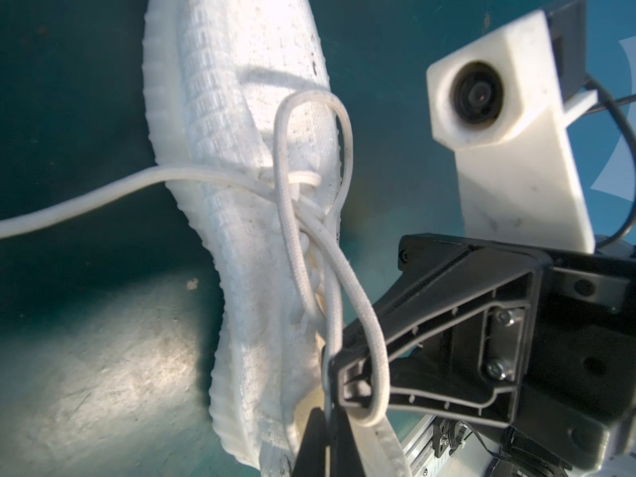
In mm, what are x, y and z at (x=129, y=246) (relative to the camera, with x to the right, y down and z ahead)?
(-80, 3, 117)

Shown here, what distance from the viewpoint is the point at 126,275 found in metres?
0.118

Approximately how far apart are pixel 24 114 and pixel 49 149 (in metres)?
0.011

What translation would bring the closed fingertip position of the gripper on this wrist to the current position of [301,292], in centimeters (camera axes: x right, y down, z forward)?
(-0.8, -4.0, 0.1)

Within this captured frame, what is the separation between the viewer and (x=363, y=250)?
0.216m

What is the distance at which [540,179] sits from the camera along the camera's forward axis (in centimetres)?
10.0

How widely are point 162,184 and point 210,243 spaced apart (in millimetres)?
35

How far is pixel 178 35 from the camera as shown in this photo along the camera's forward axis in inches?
3.81

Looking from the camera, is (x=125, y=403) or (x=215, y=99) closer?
(x=215, y=99)

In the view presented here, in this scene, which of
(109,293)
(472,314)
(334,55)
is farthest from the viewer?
(334,55)

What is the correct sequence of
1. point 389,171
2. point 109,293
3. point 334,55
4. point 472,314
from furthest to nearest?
point 389,171 > point 334,55 > point 109,293 > point 472,314

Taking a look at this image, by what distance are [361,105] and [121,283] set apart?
17.3 cm

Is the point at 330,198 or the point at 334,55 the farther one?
the point at 334,55

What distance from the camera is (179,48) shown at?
9.7 cm

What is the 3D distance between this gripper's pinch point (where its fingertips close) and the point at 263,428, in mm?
46

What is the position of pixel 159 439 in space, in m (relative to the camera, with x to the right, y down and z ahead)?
(-0.082, 0.097, 0.134)

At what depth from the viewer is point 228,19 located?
102mm

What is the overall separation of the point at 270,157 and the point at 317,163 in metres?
0.029

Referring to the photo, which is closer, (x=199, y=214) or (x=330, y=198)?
(x=199, y=214)

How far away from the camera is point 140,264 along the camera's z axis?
12.1 cm

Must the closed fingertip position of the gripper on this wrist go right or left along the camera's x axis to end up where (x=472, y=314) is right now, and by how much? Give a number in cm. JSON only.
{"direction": "right", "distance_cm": 5.4}

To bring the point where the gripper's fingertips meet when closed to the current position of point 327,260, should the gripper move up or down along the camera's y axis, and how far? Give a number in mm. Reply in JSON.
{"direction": "up", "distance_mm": 50}

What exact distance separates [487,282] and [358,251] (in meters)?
0.124

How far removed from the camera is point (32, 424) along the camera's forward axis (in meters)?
0.104

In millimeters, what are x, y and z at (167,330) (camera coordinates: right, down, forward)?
(-73, 42, 131)

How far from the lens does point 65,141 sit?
102 mm
